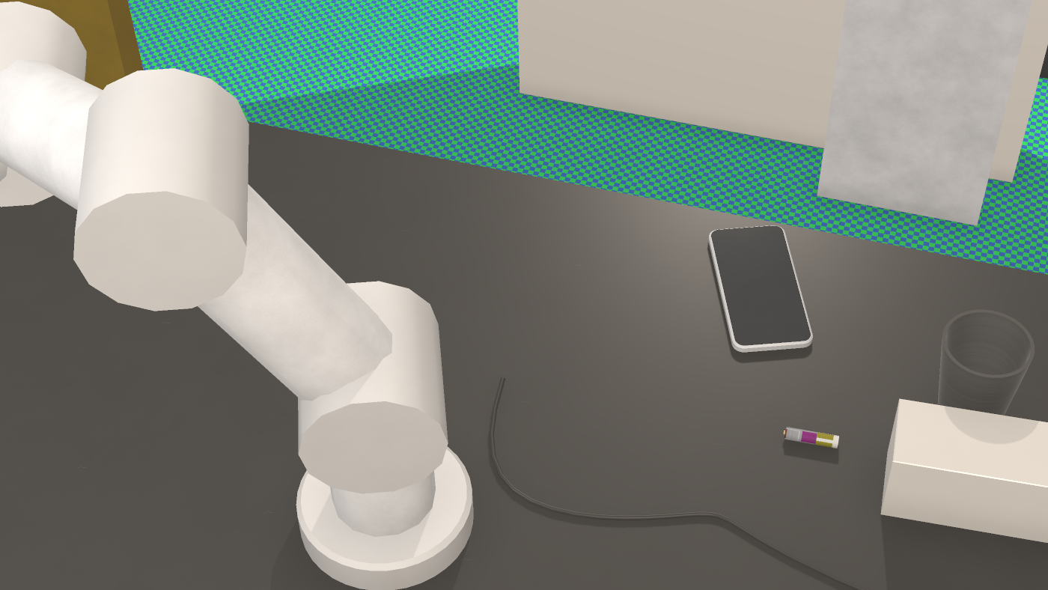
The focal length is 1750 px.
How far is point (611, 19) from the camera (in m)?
2.88
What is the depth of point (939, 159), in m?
2.74
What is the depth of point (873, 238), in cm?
280.1
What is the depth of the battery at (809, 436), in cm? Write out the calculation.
True span ≈ 4.4 cm
Edge pixels: (784, 432), (838, 442)
Span in the image = √((838 − 784)² + (442 − 432)²) = 55 px
Distance from the camera = focal length × true span / span in the image = 1750 × 4.4 / 55 = 140.0 cm
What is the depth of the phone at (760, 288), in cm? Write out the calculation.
True span ≈ 7.2 cm
Edge pixels: (721, 297), (797, 280)
Span in the image = √((797 − 721)² + (297 − 280)²) = 78 px
Distance from the camera = focal length × true span / span in the image = 1750 × 7.2 / 78 = 161.5 cm
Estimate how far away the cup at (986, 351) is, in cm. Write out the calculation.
True span ≈ 8.3 cm
Edge pixels: (977, 410), (993, 311)
Span in the image = √((993 − 977)² + (410 − 311)²) = 100 px
Distance from the camera = focal length × true span / span in the image = 1750 × 8.3 / 100 = 145.3 cm
